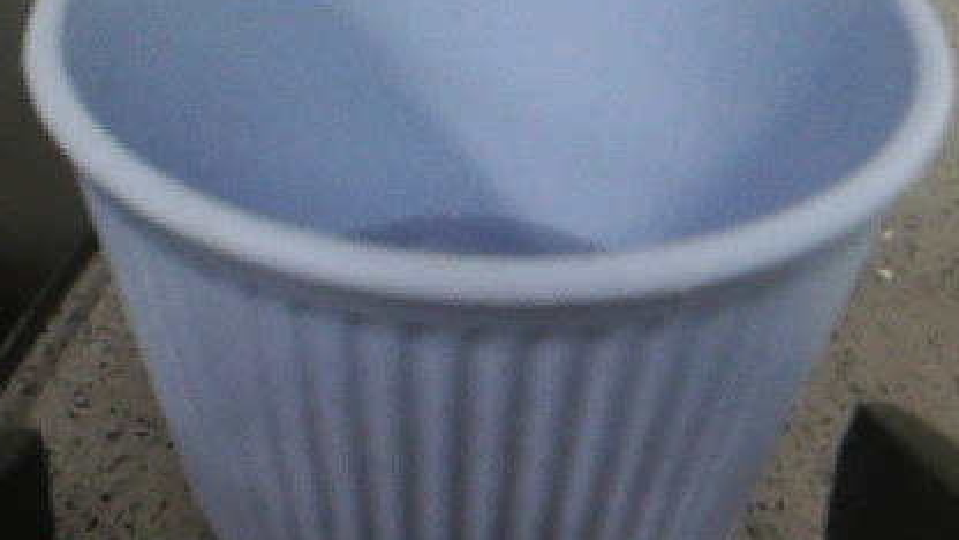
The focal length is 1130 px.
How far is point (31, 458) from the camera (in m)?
0.10
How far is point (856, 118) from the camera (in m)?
0.11
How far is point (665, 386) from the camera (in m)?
0.09
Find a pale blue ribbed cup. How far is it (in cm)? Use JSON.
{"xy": [614, 100], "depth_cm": 15.0}
